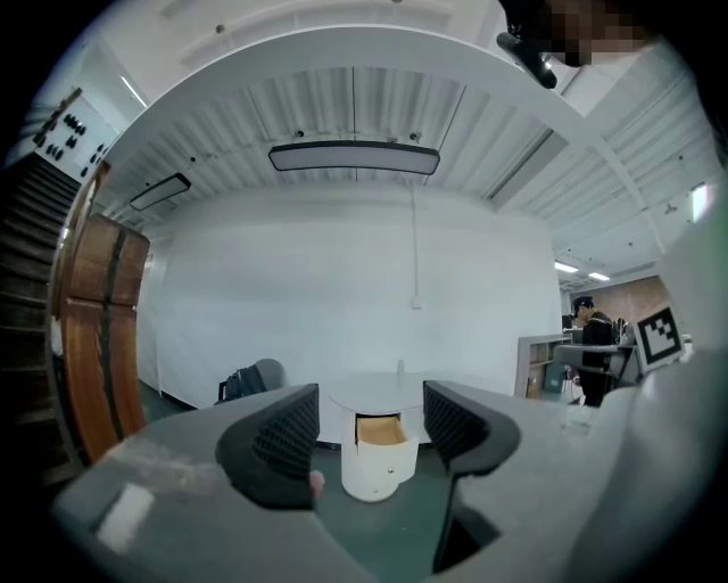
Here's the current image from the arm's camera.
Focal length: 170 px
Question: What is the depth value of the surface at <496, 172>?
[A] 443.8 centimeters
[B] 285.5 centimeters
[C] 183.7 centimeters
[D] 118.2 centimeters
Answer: [D] 118.2 centimeters

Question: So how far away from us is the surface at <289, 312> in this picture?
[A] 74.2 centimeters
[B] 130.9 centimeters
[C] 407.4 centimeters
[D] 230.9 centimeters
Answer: [B] 130.9 centimeters

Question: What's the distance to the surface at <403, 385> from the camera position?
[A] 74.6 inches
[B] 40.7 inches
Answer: [B] 40.7 inches

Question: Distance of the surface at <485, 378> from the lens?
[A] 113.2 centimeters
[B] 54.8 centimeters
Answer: [A] 113.2 centimeters

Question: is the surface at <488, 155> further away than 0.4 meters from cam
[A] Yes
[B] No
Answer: [A] Yes

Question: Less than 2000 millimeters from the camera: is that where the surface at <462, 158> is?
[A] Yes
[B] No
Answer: [A] Yes

